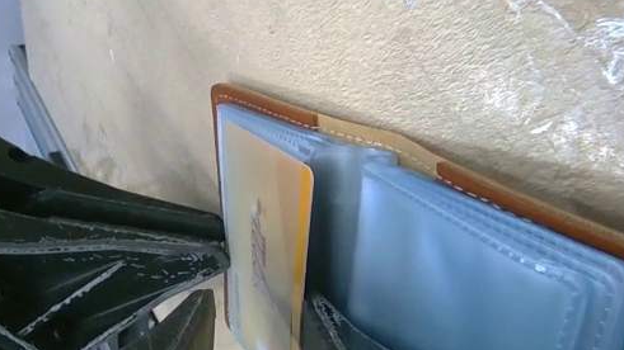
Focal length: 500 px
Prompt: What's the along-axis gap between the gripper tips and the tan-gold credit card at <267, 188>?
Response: Roughly 2.0 centimetres ahead of the tips.

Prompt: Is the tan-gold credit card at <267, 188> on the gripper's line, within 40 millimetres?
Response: Yes

